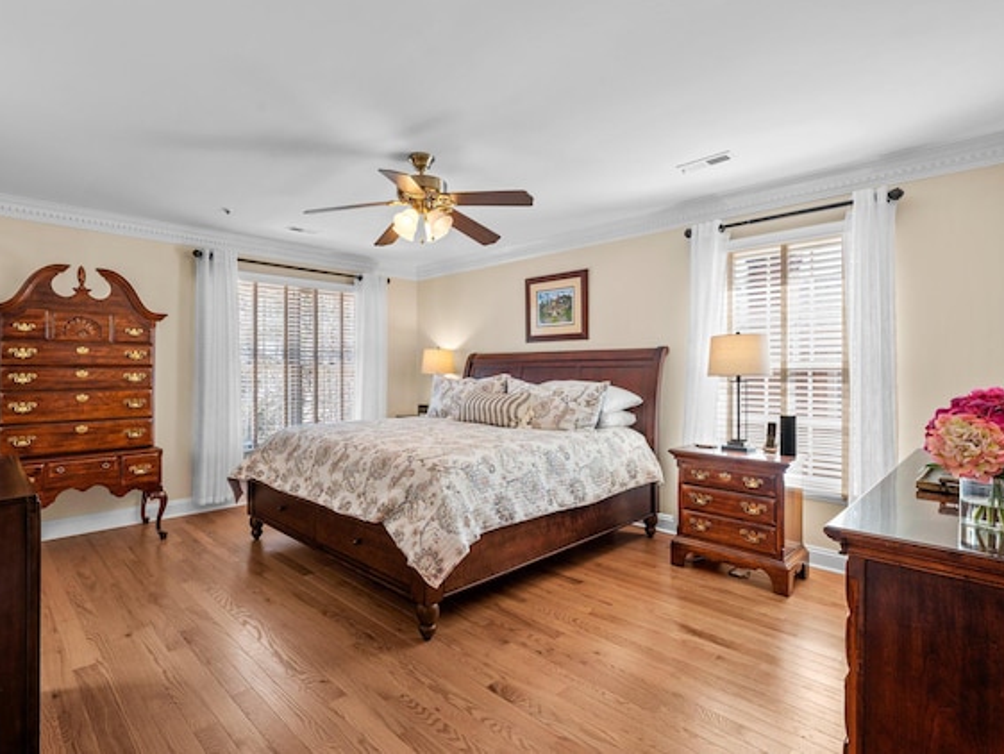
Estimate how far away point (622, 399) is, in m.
4.176
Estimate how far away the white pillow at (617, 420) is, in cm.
412.5
